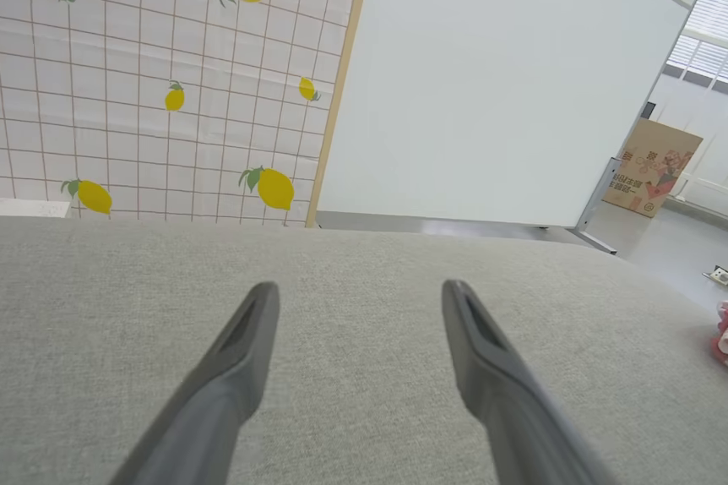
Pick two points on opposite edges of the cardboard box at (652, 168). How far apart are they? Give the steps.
Actual span ≈ 45.3 cm
Endpoints: (634, 211), (670, 128)
Apparent span = √((670 - 634)² + (211 - 128)²) = 90 px
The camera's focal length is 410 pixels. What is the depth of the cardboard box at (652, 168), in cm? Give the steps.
Distance = focal length × actual span / apparent span = 410 × 45.3 / 90 = 206.4 cm
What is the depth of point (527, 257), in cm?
45.7
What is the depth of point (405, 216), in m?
1.223
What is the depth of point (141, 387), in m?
0.183
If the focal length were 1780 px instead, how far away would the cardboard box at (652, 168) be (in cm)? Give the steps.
Distance = focal length × actual span / apparent span = 1780 × 45.3 / 90 = 895.9 cm
